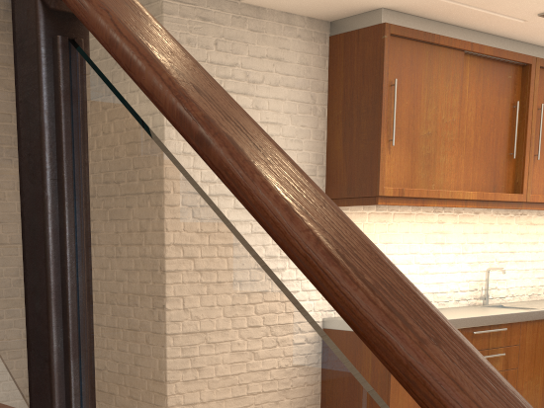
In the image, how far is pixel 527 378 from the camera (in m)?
6.60

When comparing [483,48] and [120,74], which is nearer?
[120,74]

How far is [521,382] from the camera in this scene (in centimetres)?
655

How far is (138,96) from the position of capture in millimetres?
5279

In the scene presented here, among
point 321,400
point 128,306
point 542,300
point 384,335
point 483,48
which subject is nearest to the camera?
point 384,335

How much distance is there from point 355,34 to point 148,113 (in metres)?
1.47

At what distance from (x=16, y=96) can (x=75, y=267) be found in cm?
29

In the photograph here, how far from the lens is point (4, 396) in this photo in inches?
233

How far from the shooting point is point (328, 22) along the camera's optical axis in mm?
6024

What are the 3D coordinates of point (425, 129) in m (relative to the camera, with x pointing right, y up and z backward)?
(0.99, 0.45, -6.02)

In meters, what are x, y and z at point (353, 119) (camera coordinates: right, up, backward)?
(0.51, 0.51, -5.84)

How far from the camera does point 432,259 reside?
6.78m

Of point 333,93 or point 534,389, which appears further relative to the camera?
point 534,389

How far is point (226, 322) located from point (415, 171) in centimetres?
497

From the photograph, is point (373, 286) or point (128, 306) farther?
point (128, 306)

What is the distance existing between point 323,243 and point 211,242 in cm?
23

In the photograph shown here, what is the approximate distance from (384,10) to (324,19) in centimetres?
41

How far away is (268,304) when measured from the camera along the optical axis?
1.04 m

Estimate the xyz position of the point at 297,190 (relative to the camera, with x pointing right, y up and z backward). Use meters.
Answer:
(0.03, 0.01, -1.02)

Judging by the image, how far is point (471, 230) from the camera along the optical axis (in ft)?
23.3

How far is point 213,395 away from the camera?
1.11m

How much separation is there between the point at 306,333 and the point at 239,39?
15.2ft

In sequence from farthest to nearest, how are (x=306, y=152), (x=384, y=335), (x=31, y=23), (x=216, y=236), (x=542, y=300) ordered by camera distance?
(x=542, y=300)
(x=306, y=152)
(x=31, y=23)
(x=216, y=236)
(x=384, y=335)
